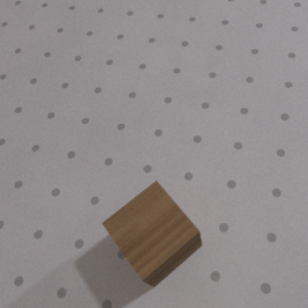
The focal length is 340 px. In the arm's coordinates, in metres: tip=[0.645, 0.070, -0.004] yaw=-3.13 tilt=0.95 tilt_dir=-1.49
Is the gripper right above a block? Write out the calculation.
Block: pixel (153, 234)
Going straight down, the gripper lands at: (153, 267)
Gap right in the picture: about 0.000 m
Gap up in the picture: about 0.010 m
Picture right, in the arm's axes = (cos(yaw), sin(yaw)) = (cos(-3.13), sin(-3.13)) = (-1.000, -0.012)
Picture up, in the arm's axes = (-sin(yaw), cos(yaw)) = (0.012, -1.000)
Move = gap right * picture right + gap up * picture up = 0.000 * (-1.000, -0.012) + 0.010 * (0.012, -1.000) = (0.000, -0.010) m
Goal = tip + move = (0.645, 0.070) + (0.000, -0.010) = (0.645, 0.060) m
Length of the move = sqrt(0.000^2 + (-0.010)^2) = 0.010 m
Lined up (within 0.02 m)? 0.010 < 0.02, so yes
